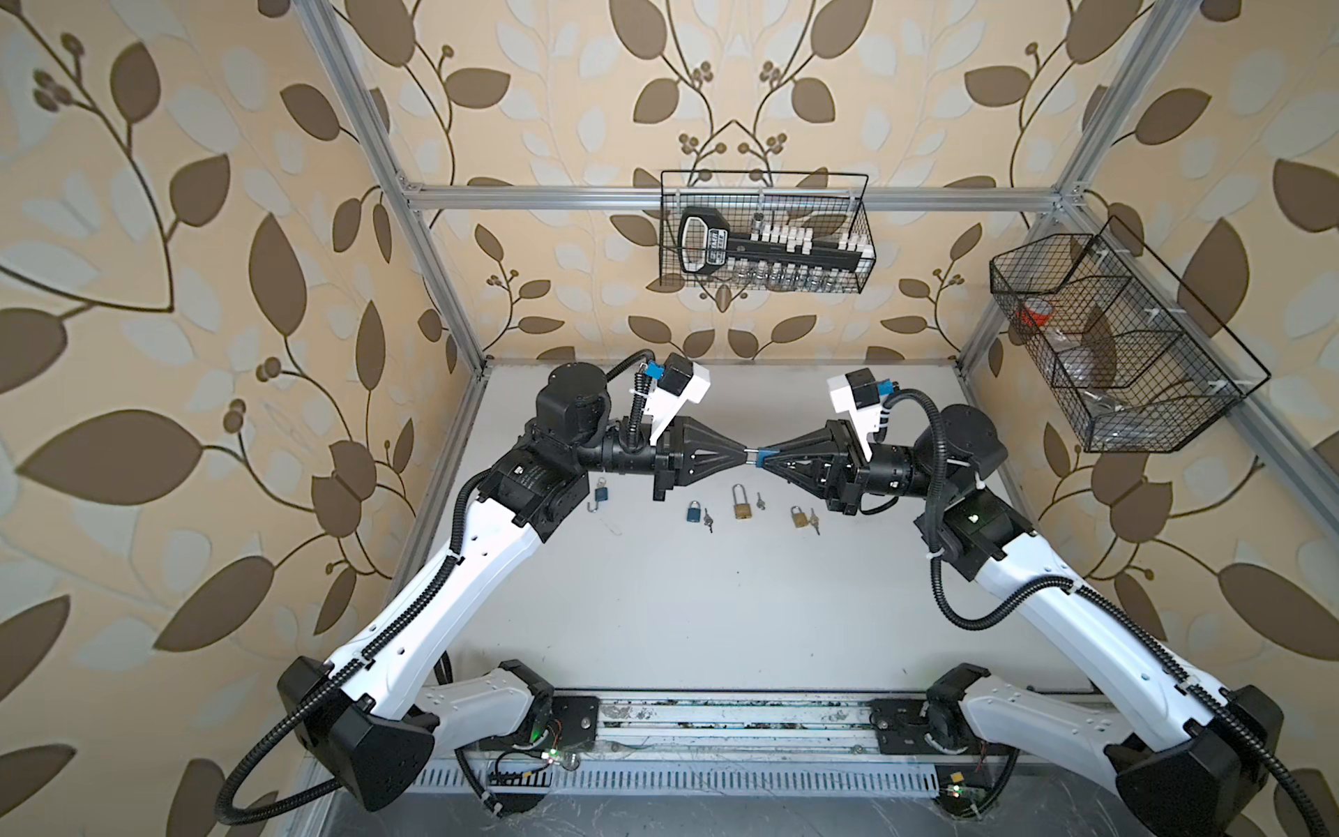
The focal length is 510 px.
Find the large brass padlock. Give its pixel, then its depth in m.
(743, 510), 0.975 m
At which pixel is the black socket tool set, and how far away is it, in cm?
(772, 254), 84.7 cm
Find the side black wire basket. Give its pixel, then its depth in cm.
(1102, 324), 81.8 cm
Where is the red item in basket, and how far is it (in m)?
(1037, 311), 0.895 m
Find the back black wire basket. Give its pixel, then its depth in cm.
(752, 231), 83.3 cm
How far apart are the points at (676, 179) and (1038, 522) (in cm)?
96.3
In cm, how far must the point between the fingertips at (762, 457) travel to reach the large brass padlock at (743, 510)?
42.2
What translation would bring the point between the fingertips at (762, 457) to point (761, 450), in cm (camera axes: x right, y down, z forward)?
-0.1, -0.8, -0.4
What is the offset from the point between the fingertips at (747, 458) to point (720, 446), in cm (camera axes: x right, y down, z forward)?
-3.1, -1.5, -1.8
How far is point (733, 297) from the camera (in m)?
1.12
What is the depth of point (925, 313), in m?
1.16
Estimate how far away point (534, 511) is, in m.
0.47
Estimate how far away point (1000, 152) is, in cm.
88.9
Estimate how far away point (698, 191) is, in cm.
92.6
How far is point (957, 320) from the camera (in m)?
1.17
